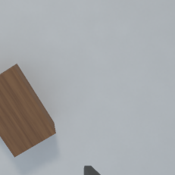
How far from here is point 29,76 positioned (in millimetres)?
197

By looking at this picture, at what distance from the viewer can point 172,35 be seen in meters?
0.209

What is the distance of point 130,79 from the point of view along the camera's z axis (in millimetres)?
210

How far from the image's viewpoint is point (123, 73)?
0.208 m

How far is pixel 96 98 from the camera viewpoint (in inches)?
8.18

